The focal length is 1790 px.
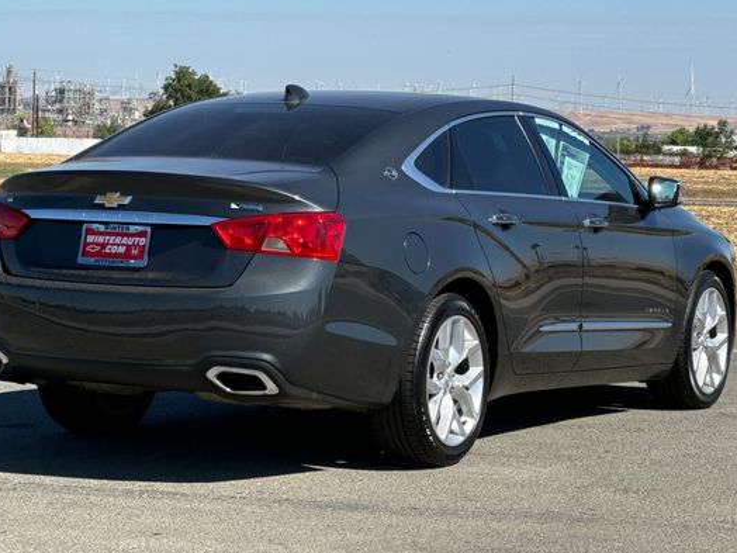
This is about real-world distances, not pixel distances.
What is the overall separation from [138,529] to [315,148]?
211 cm

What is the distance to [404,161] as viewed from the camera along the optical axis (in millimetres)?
7817

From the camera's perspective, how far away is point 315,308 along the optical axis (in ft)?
23.1

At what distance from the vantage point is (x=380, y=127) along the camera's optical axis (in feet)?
26.0

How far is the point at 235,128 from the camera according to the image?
26.6 ft

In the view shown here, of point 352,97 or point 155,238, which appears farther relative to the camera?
point 352,97

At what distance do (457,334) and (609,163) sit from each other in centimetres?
215

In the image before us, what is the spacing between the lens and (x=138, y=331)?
7.03m

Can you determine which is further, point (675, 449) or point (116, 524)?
point (675, 449)

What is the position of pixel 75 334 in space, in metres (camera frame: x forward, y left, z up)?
(7.17, 1.18, -0.23)

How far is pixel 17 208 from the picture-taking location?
7.50m

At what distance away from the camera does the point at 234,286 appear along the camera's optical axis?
6.94 metres

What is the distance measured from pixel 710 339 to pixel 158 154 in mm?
3790

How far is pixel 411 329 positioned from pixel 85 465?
60.9 inches

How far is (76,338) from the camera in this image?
7.17m

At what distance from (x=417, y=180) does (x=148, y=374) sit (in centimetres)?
154

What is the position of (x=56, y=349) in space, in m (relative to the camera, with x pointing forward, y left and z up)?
(7.24, 1.26, -0.30)

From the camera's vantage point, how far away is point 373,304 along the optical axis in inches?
286

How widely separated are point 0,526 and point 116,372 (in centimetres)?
101

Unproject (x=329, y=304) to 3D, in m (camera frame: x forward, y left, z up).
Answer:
(7.08, 0.15, -0.11)

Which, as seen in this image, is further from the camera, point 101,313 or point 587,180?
point 587,180
